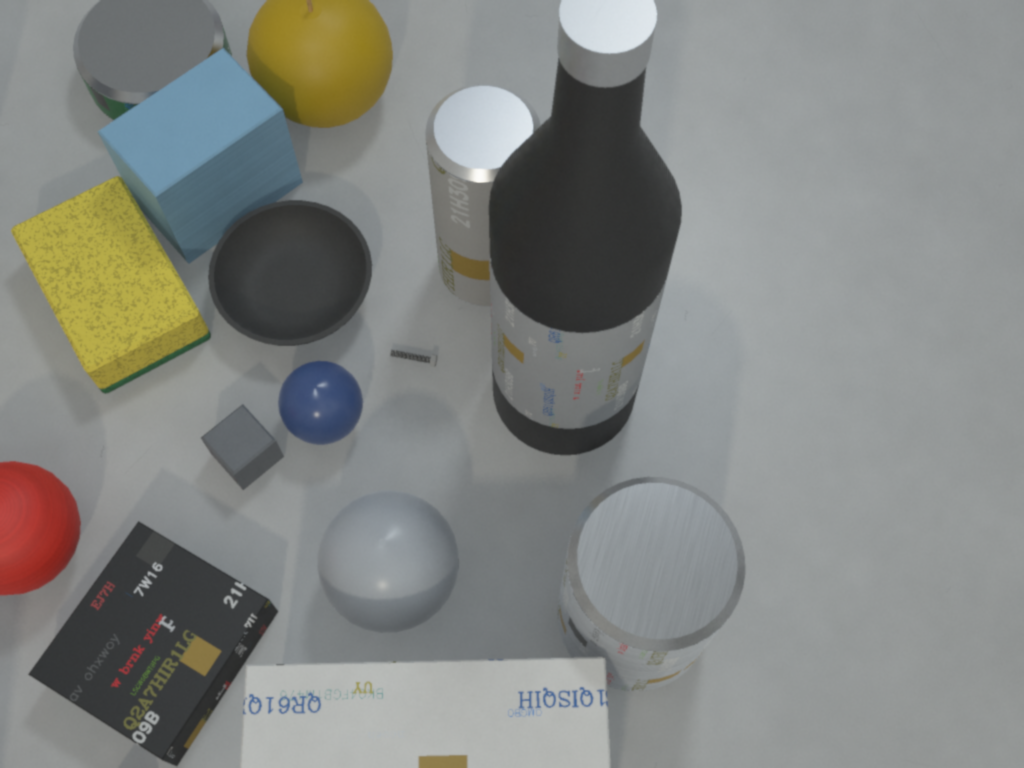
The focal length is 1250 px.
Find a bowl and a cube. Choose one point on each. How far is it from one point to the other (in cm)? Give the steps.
Bowl: pixel (290, 273), depth ≈ 68.1 cm
Cube: pixel (242, 446), depth ≈ 61.8 cm
Difference in the image plane ≈ 9.2 cm
Depth difference = 68.1 − 61.8 = 6.3 cm
Distance = √(difference in the image plane² + depth difference²) = √(9.2² + 6.3²) = 11.2 cm
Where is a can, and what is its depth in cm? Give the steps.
Location: (649, 580)
Opposite edges: (575, 526), (714, 634)
Apparent size = √((714 − 575)² + (634 − 526)²) = 176 px
Actual size ≈ 7.1 cm
Distance = focal length × actual size / apparent size = 1250 × 7.1 / 176 = 50.4 cm
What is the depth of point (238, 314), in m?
0.66
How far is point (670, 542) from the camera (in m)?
0.52
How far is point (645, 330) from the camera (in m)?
0.54
